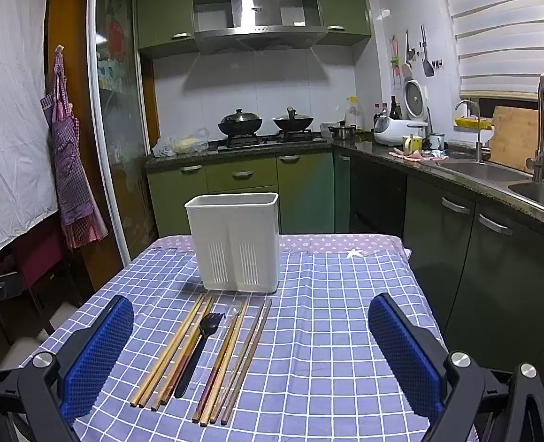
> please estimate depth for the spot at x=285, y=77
87.8in
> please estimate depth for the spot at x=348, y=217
72.3in
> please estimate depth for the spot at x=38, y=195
40.5in
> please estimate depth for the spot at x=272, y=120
91.9in
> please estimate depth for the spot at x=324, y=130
92.1in
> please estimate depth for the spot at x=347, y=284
19.3in
